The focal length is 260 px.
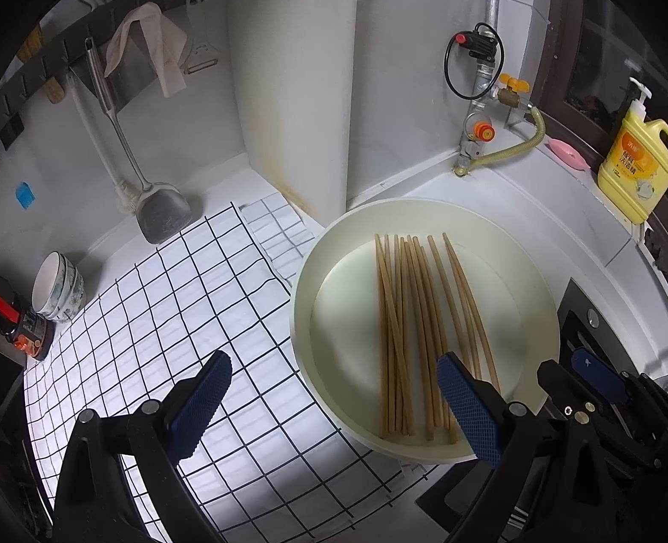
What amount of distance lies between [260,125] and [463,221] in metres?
0.336

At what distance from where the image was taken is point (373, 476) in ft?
0.662

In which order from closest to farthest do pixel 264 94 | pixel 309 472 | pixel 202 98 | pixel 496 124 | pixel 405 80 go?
pixel 309 472 < pixel 405 80 < pixel 264 94 < pixel 202 98 < pixel 496 124

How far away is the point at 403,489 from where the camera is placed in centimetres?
19.2

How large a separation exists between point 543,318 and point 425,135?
1.069ft

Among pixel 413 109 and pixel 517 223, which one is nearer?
pixel 413 109

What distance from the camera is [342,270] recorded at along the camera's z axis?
1.031 ft

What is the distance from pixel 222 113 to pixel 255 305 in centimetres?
35.3

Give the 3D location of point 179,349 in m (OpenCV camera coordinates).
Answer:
(-0.200, 0.100, 0.284)

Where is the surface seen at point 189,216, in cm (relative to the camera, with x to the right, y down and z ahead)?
(-24.1, -9.3, 38.2)

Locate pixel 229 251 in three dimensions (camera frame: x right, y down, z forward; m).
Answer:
(-0.155, -0.030, 0.366)

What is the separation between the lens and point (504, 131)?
0.364m

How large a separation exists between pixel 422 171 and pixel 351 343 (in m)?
0.325

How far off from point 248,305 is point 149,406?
25.9 centimetres

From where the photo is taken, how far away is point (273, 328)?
11.76 inches

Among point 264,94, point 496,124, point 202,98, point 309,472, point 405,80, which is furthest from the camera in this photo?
point 496,124

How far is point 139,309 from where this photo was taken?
1.023 ft

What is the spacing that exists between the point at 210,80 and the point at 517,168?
57.7cm

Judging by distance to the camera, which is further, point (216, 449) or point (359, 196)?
point (359, 196)

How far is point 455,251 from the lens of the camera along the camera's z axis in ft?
1.076

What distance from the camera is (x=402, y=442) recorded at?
0.200 m

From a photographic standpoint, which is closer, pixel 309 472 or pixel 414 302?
pixel 309 472

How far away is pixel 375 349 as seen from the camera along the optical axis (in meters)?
0.260
